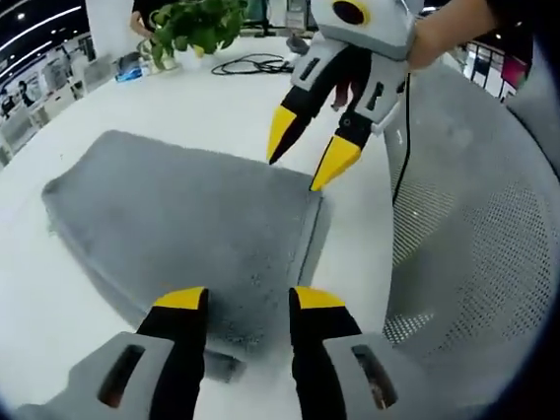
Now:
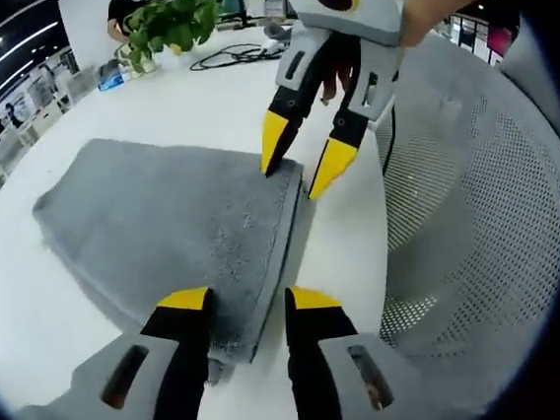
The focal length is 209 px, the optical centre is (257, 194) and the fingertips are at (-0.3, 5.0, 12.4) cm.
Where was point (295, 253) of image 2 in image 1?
[311, 263]
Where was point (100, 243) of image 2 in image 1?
[112, 235]
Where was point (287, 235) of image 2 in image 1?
[306, 244]
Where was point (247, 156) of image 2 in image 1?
[264, 166]
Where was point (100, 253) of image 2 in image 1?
[111, 246]
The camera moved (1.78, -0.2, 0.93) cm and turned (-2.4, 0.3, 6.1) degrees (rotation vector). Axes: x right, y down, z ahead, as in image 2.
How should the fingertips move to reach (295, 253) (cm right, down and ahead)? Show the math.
Match in image 1: (311, 263)
Lens distortion: too large to triangulate
Depth by eye ≈ 15.2 cm
Right of the camera ≈ 2.8 cm
Down from the camera ≈ 4.5 cm
From the fingertips = (right, down, depth) - fingertips = (2.8, 4.5, 15.2) - (-0.3, 5.0, 12.4) = (3.1, -0.5, 2.8) cm
Between the fingers? no
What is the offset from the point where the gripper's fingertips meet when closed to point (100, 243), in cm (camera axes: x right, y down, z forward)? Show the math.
Match in image 1: (112, 235)
Lens distortion: too large to triangulate
Depth by eye ≈ 14.8 cm
Right of the camera ≈ -14.5 cm
Down from the camera ≈ 4.5 cm
From the fingertips = (right, down, depth) - fingertips = (-14.5, 4.5, 14.8) - (-0.3, 5.0, 12.4) = (-14.2, -0.5, 2.4) cm
Between the fingers? no
